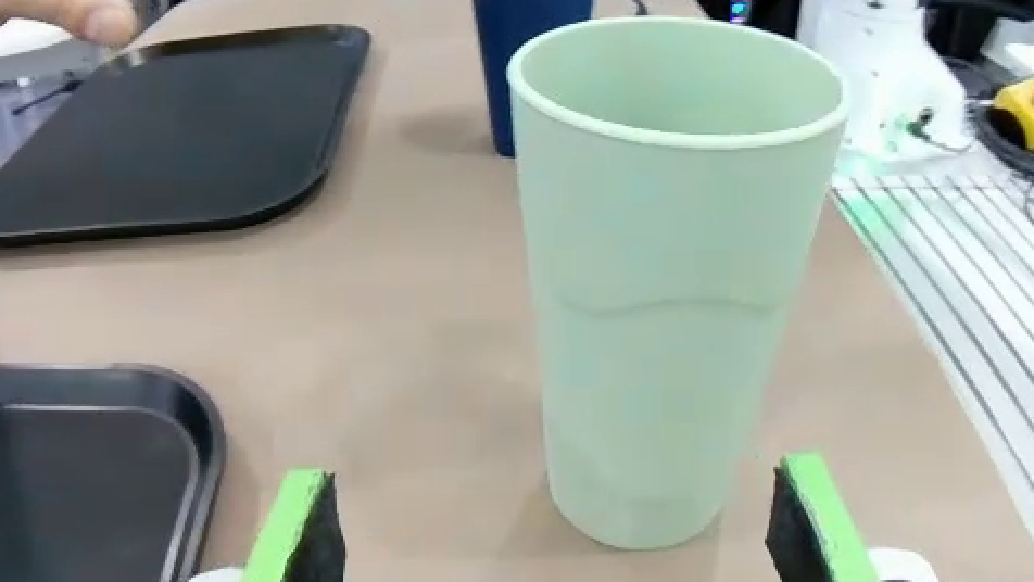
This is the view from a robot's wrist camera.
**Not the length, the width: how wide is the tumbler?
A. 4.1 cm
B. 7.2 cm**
B. 7.2 cm

